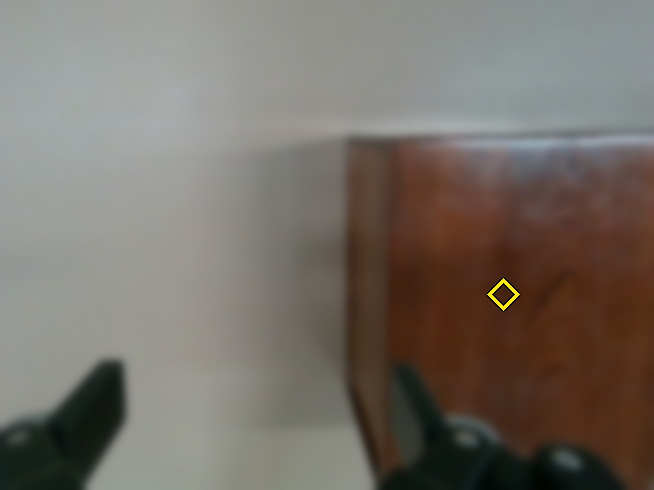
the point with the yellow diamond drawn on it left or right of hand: Right.
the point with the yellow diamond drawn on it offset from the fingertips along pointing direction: 8.8 inches.
